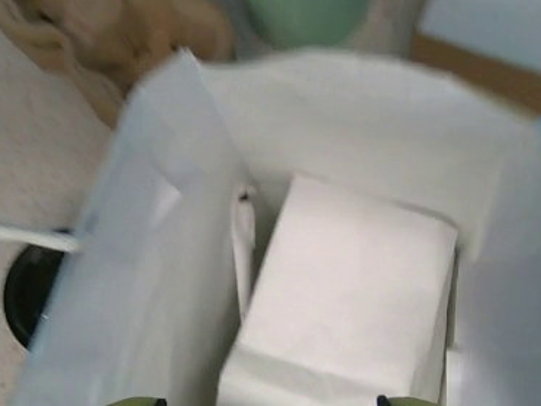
The point at [511, 315] lies at roughly 17 centimeters from the camera.
Measured from the camera, the point at [296, 335] is 27 centimeters away.
For the point at [389, 125] versus the point at [231, 270], the deeper object is the point at [231, 270].
